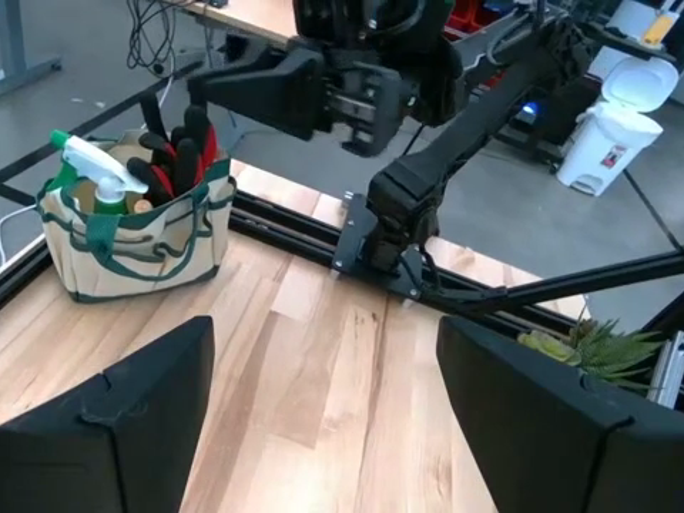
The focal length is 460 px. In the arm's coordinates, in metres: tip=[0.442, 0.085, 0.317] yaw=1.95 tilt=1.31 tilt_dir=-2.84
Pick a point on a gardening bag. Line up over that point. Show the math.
Gardening bag: at (137, 241)
Where the gripper would land: below the image
Error right in the image ≈ -0.108 m
Error up in the image ≈ 0.284 m
Image right, in the arm's axes = (cos(yaw), sin(yaw)) = (cos(1.95), sin(1.95)) = (-0.370, 0.929)
Image up, in the arm's axes = (-sin(yaw), cos(yaw)) = (-0.929, -0.370)
Move = error right × image right + error up × image up = -0.108 × (-0.370, 0.929) + 0.284 × (-0.929, -0.370) = (-0.224, -0.205) m
New position = tip + move = (0.442, 0.085) + (-0.224, -0.205) = (0.218, -0.120) m
Length of the move = √((-0.224)² + (-0.205)²) = 0.304 m
Lined up before the move (within 0.02 m)? 0.304 ≥ 0.02, so no
